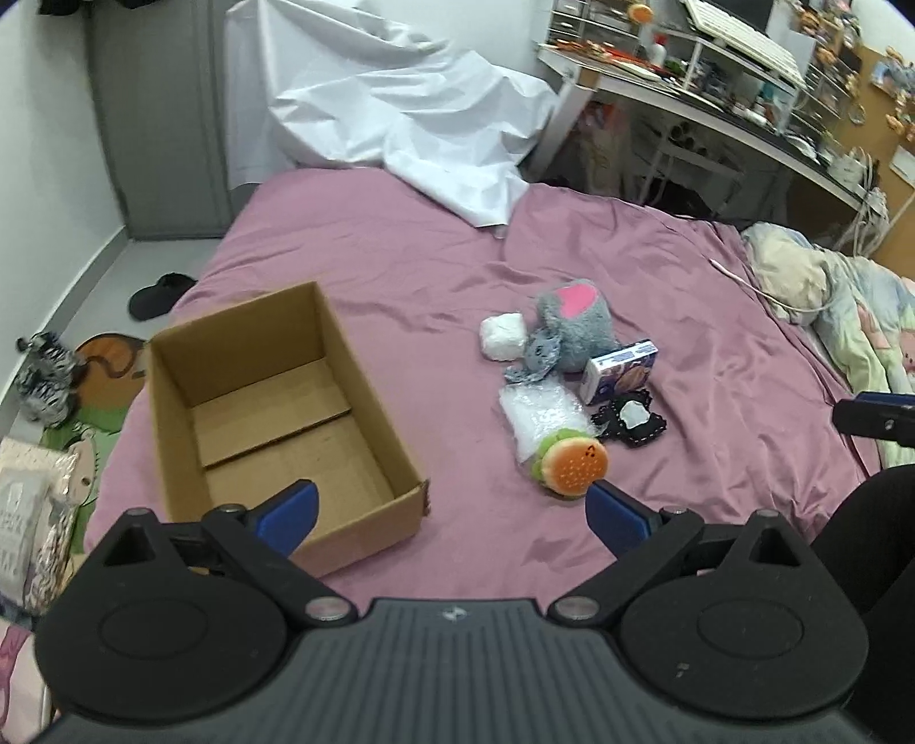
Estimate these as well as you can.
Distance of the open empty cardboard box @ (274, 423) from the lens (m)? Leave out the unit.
0.342
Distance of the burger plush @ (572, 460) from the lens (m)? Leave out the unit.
0.308
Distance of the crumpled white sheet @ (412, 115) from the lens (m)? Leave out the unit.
0.673
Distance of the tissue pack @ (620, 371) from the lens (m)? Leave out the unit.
0.359
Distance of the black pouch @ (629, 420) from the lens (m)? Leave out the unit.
0.358
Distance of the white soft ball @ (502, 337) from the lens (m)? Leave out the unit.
0.398
